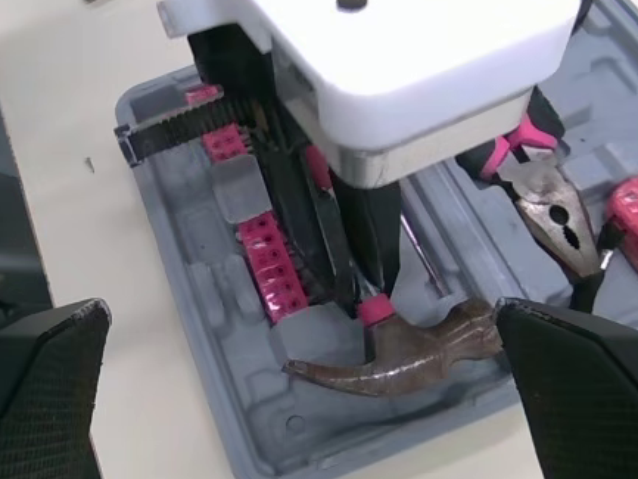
pixel [367, 411] z distance from camera	8.6 inches
pixel [497, 385] depth (from camera)	8.3 inches
extra depth of pixel [11, 115] over pixel [153, 462]	3.1 inches
depth of pixel [252, 335]	9.0 inches
viewer distance to pixel [436, 139]	4.1 inches
pixel [44, 118] depth (from camera)	11.6 inches
